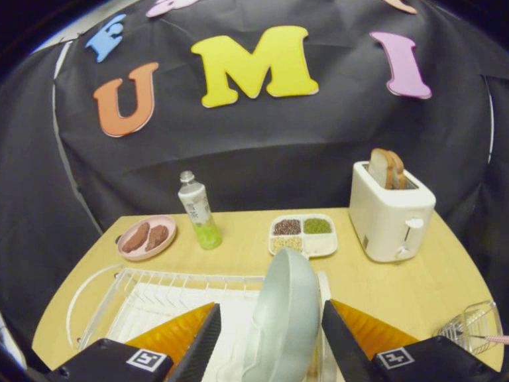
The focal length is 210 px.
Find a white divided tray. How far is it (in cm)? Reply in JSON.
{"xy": [303, 234], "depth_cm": 54.5}
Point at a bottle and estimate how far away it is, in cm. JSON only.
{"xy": [199, 211], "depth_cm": 46.7}
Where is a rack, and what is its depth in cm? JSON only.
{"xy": [154, 296], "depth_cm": 37.9}
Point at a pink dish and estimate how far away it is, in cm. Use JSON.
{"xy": [146, 237], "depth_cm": 57.2}
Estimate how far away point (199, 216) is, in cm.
47.6
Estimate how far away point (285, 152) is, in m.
0.611
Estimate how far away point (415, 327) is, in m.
0.279
